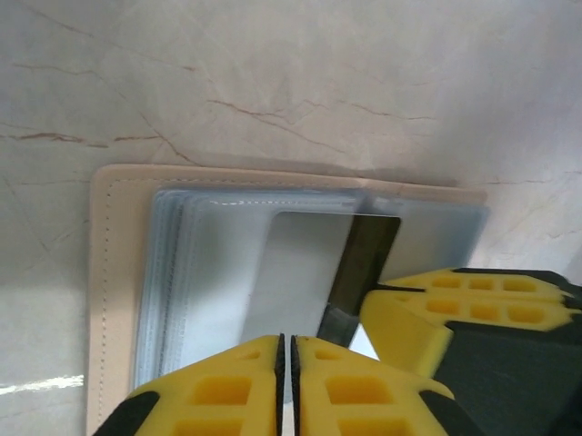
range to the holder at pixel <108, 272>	9.6 centimetres
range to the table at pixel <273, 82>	9.5 centimetres
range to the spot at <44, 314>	9.2 centimetres
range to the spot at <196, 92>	8.6 centimetres
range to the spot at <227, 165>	9.9 centimetres
